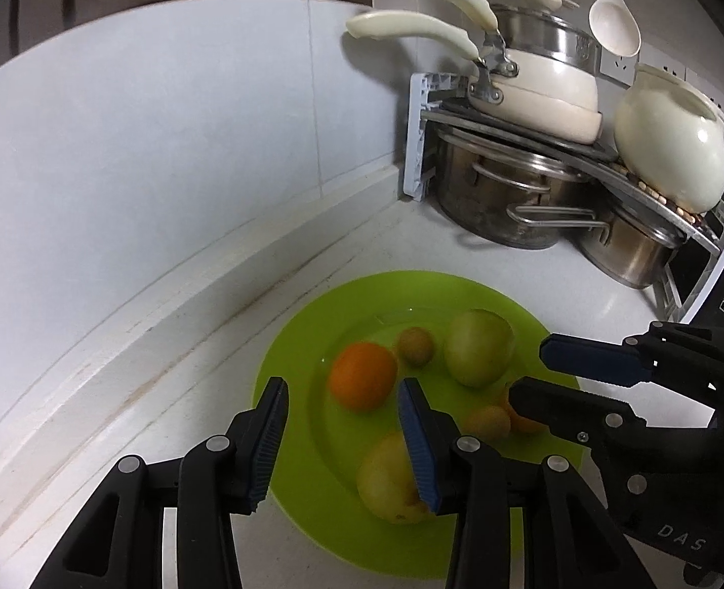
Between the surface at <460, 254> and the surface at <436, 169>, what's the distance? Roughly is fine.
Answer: Best guess: 12 cm.
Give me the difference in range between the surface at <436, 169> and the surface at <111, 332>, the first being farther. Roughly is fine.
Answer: The surface at <436, 169> is 20 cm farther back.
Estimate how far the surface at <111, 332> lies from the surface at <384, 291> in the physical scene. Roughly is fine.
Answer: ~21 cm
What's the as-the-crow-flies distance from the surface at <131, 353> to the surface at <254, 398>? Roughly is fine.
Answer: Estimated: 10 cm.
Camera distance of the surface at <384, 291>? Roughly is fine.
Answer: Looks like 24 cm.
